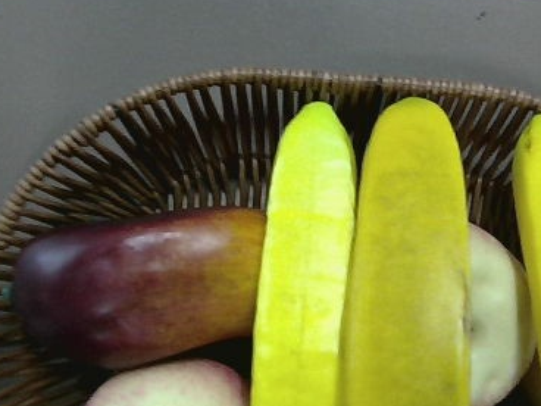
Operator: Give me the depth of the point at (440, 317). In cm, please.
Robot: 20.2
Operator: Give me the depth of the point at (534, 146). In cm, please.
Robot: 24.6
Operator: Give me the depth of the point at (47, 12). In cm, please.
Robot: 32.0
Operator: Give me the depth of the point at (133, 140). In cm, please.
Robot: 28.8
Operator: Give me the depth of the point at (400, 203). In cm, please.
Robot: 22.4
Operator: Give me the depth of the point at (372, 171). In cm, please.
Robot: 23.8
